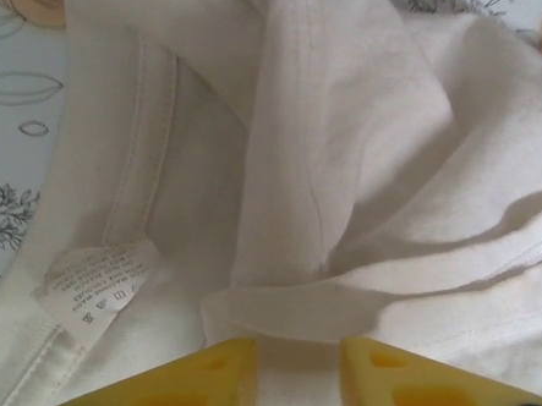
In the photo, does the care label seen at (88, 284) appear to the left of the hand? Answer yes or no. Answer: Yes
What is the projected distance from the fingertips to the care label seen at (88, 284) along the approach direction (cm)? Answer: 3.2 cm
